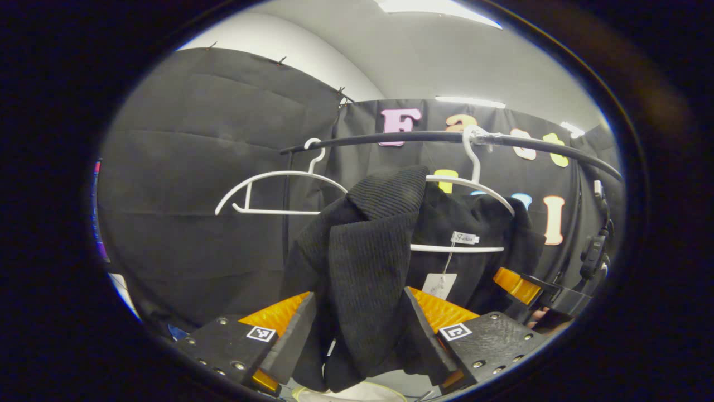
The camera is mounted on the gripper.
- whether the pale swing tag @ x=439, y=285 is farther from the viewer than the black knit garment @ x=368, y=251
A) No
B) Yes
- B)
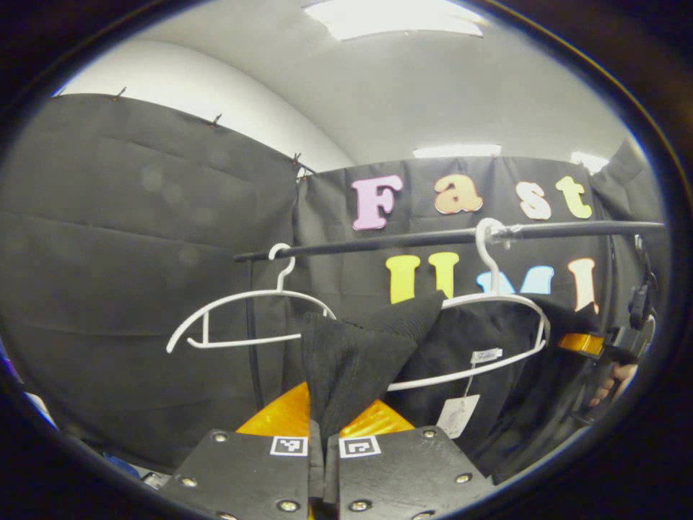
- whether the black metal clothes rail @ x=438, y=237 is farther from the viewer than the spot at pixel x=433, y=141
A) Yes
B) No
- B)
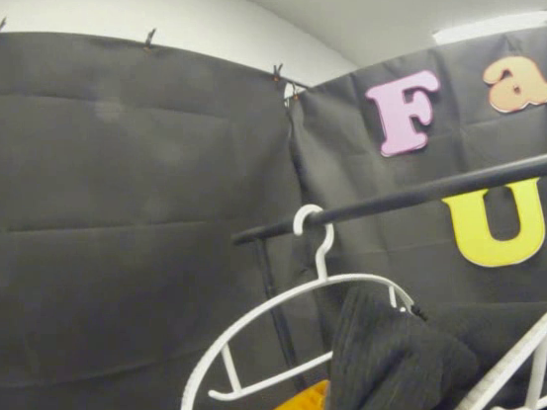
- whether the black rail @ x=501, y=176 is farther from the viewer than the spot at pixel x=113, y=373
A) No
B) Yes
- A)
